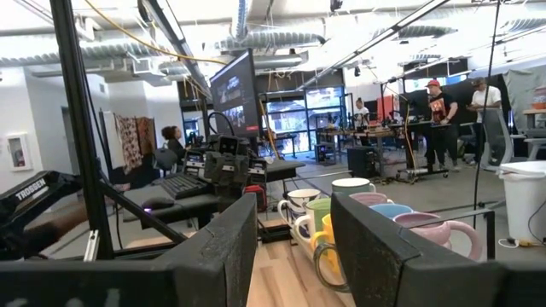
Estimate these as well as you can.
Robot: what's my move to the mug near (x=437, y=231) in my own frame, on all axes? The mug near (x=437, y=231) is 9.4 inches right, 7.7 inches down and 9.8 inches forward.
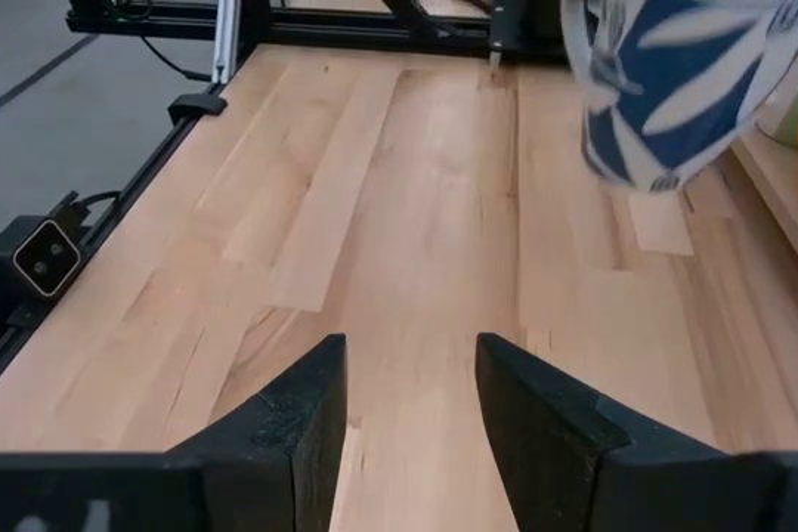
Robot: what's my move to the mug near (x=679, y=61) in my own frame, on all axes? The mug near (x=679, y=61) is 4.8 inches right, 2.7 inches up and 5.0 inches forward.
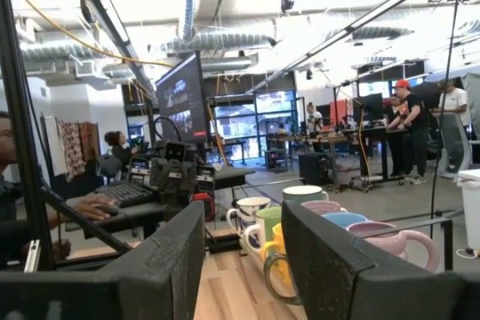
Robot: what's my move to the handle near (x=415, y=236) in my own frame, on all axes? The handle near (x=415, y=236) is 10.8 inches right, 7.5 inches down and 10.1 inches forward.
